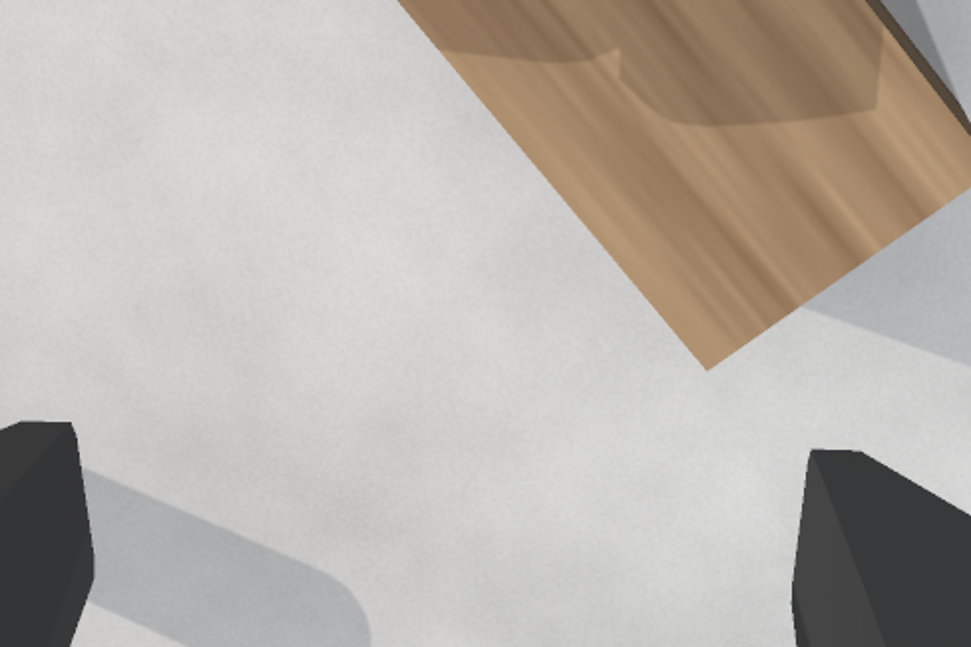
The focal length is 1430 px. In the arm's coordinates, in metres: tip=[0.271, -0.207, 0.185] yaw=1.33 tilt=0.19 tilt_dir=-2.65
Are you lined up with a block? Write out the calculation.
Block: pixel (647, 22)
Going straight down, the gripper lands at: (593, 185)
Error right in the image ≈ 0.011 m
Error up in the image ≈ 0.036 m
Image right, in the arm's axes = (cos(yaw), sin(yaw)) = (cos(1.33), sin(1.33)) = (0.238, 0.971)
Image up, in the arm's axes = (-sin(yaw), cos(yaw)) = (-0.971, 0.238)
Move = error right × image right + error up × image up = 0.011 × (0.238, 0.971) + 0.036 × (-0.971, 0.238) = (-0.032, 0.019) m
Goal = tip + move = (0.271, -0.207) + (-0.032, 0.019) = (0.239, -0.188) m
Length of the move = √((-0.032)² + 0.019²) = 0.037 m
Lined up (within 0.02 m)? 0.037 ≥ 0.02, so no
